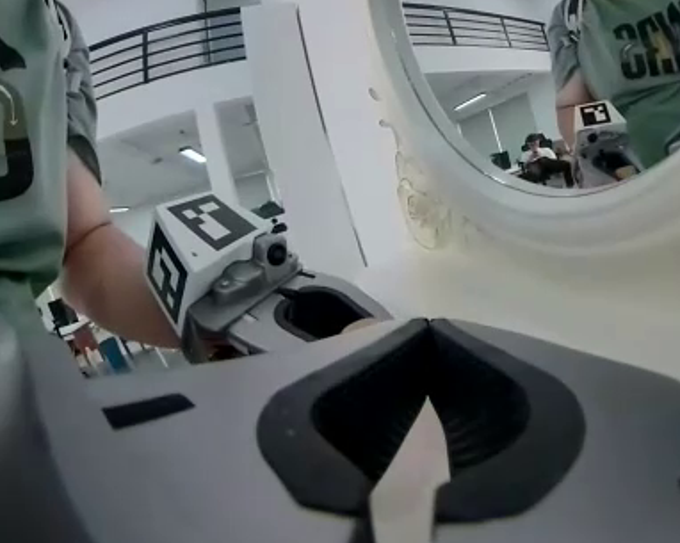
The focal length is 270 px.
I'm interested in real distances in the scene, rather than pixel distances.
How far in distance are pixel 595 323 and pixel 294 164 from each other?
3.589 feet

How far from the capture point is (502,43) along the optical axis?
2764mm

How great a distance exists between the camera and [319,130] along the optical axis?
3.435ft

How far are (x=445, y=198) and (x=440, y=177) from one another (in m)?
0.032

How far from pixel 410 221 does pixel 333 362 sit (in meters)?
0.420

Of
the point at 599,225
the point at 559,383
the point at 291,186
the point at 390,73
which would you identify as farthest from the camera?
the point at 291,186

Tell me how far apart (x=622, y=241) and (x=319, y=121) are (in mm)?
1138

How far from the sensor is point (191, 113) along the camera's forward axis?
2.916 meters

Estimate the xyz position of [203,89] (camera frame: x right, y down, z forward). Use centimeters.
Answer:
(-182.2, -204.4, 283.1)

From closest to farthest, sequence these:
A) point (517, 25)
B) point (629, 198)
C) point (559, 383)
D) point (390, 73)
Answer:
point (559, 383), point (629, 198), point (390, 73), point (517, 25)

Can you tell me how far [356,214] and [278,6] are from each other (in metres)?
1.027

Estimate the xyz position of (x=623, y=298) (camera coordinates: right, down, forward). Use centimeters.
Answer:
(22.0, 4.0, 14.6)

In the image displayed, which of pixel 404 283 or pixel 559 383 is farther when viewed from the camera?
pixel 404 283

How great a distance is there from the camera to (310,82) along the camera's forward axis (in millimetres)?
988

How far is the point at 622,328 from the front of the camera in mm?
144

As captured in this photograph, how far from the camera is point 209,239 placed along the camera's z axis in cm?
19.0

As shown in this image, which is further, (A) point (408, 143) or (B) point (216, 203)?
(A) point (408, 143)

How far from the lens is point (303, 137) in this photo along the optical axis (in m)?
1.044

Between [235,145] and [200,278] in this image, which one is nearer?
[200,278]

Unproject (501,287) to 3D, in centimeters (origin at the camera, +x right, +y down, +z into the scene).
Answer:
(18.5, 2.8, 28.5)

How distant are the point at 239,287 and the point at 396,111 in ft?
1.103

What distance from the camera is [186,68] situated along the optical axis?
281.6 cm

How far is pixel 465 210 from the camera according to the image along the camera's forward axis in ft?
0.979
